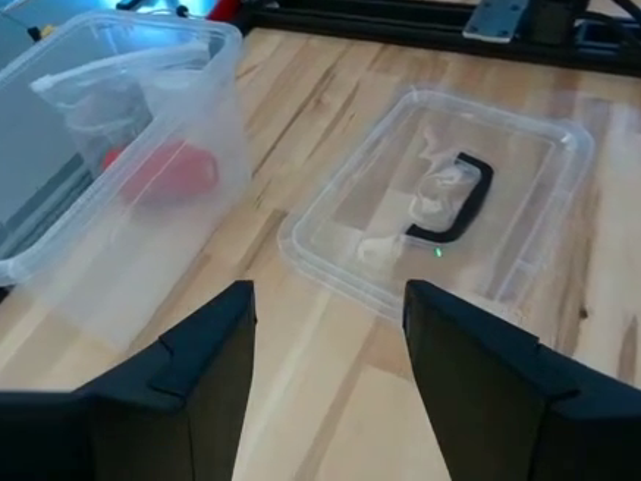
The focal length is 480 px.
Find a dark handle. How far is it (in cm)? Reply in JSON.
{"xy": [473, 203], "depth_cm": 40.6}
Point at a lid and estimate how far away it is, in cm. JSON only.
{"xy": [437, 210], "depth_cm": 41.3}
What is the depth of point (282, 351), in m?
0.36
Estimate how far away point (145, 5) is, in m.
2.70
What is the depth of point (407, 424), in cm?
30.9
